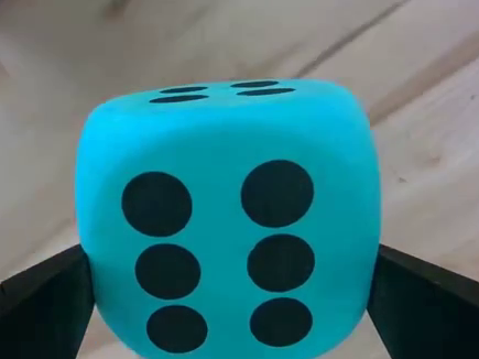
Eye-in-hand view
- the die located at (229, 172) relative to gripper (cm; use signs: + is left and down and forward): (0.2, -3.1, -1.7)
